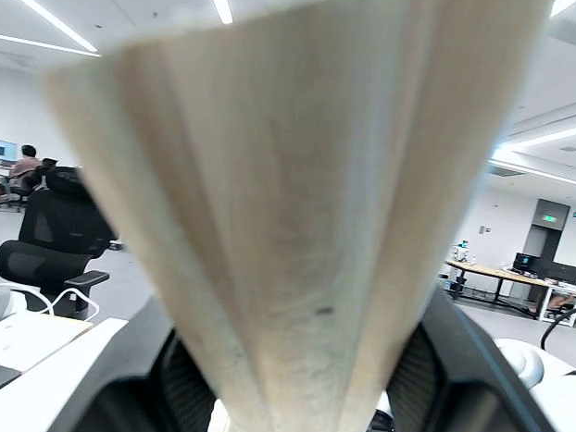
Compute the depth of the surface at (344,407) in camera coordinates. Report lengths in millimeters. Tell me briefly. Seen from the camera, the surface at (344,407) lies at a depth of 67mm.
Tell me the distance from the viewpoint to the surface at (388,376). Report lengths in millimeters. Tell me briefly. The surface at (388,376) has a depth from the camera of 65mm.
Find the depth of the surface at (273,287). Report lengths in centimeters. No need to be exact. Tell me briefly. The distance from the camera to the surface at (273,287) is 5cm.
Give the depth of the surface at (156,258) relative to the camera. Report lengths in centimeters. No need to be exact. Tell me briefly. Measured from the camera, the surface at (156,258) is 5cm away.
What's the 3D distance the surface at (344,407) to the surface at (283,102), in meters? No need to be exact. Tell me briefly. The straight-line distance between the surface at (344,407) and the surface at (283,102) is 0.07m.
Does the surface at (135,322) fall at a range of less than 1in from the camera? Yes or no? No.
